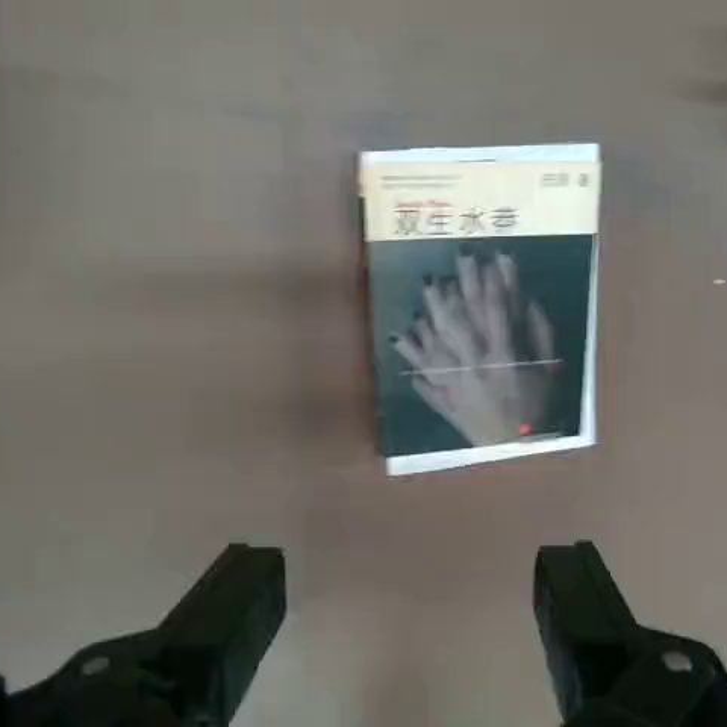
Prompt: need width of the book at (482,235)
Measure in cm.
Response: Maybe 17.3 centimeters.

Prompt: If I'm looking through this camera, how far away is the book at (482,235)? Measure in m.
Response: Close to 0.415 meters.

